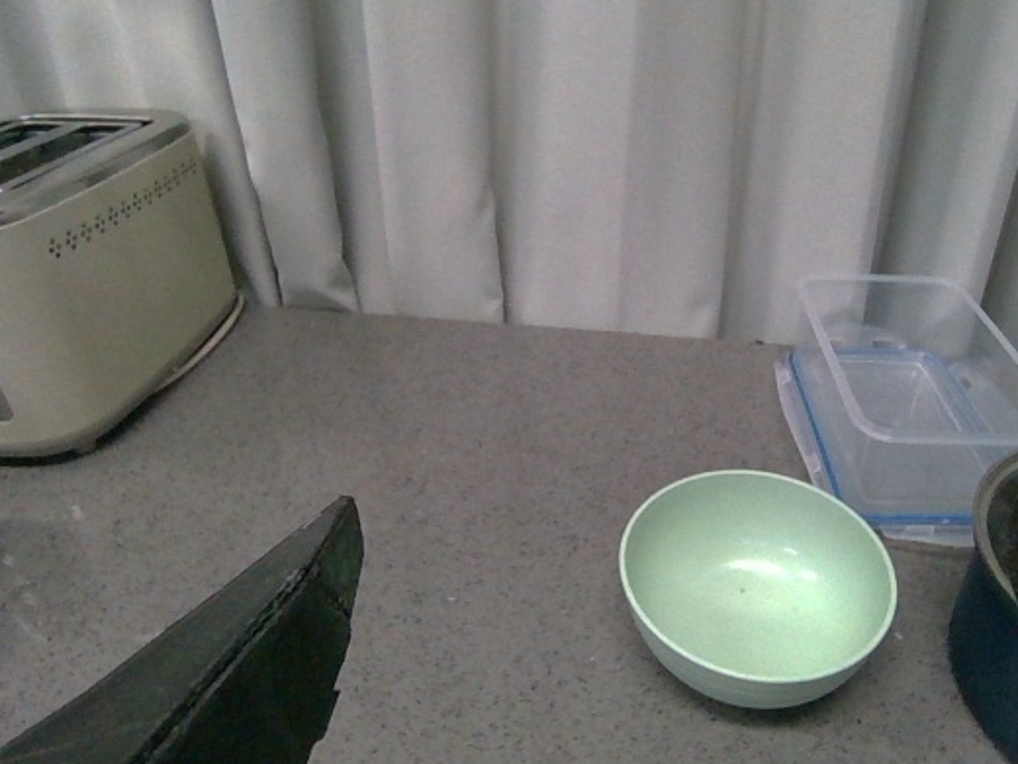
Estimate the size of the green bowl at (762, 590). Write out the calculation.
True span: about 13.2 cm
Edges: (662, 491), (847, 676)
Span in the image = sqrt((847 - 662)^2 + (676 - 491)^2) = 262 px
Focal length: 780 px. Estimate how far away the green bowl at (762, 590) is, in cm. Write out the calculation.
Depth = focal length * true span / span in the image = 780 * 13.2 / 262 = 39.3 cm
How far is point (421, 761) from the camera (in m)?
0.35
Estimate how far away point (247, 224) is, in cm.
67.9
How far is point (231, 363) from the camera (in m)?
0.65
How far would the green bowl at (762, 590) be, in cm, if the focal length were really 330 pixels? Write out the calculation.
Depth = focal length * true span / span in the image = 330 * 13.2 / 262 = 16.6 cm
